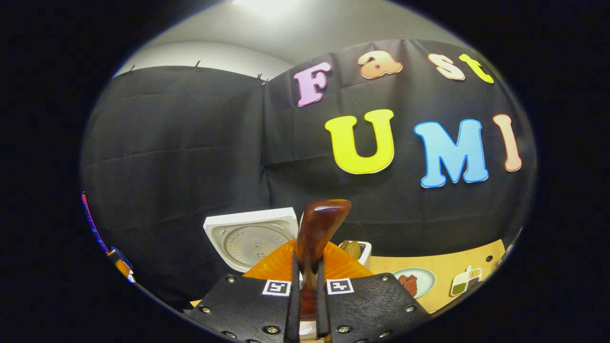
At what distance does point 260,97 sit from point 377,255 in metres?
1.40

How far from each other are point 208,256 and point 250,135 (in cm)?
106.6

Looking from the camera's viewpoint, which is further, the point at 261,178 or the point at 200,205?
the point at 261,178

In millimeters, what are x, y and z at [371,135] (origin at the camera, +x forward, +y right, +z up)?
(613, 286, 195)

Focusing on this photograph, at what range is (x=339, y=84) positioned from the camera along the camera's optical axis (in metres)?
0.67

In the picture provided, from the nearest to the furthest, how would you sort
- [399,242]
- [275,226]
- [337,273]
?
[337,273], [275,226], [399,242]

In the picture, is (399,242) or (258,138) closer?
(399,242)

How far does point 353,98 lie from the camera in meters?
0.64

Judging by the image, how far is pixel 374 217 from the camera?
2.043 ft

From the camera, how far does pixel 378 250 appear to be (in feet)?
1.99

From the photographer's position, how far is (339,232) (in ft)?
2.39

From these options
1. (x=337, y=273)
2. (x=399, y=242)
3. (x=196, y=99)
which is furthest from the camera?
(x=196, y=99)

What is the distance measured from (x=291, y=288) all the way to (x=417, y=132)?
0.69 metres

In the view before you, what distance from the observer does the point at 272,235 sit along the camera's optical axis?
1.101ft

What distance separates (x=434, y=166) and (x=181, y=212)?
1.38 m

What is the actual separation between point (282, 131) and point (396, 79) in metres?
0.73

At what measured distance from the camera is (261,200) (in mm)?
1058

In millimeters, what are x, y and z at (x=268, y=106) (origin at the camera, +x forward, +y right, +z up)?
(967, -267, 539)

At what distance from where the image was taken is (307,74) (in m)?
0.77

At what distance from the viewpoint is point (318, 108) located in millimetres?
750

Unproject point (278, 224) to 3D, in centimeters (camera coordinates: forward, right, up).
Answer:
(32.9, -6.3, -13.0)

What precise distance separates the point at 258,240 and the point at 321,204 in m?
0.33

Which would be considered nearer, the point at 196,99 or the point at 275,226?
the point at 275,226
